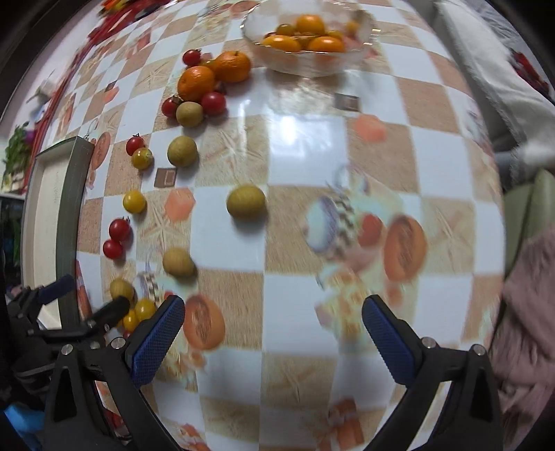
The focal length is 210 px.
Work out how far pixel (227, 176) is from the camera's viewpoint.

That's 0.163 meters.

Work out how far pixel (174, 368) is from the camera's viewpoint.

That's 0.164 meters.

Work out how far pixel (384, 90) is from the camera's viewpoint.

That's 0.147 meters.

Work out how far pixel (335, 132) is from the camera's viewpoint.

That's 0.153 meters.

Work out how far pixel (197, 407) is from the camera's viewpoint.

That's 0.160 meters.

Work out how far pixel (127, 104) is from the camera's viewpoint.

That's 0.185 meters.

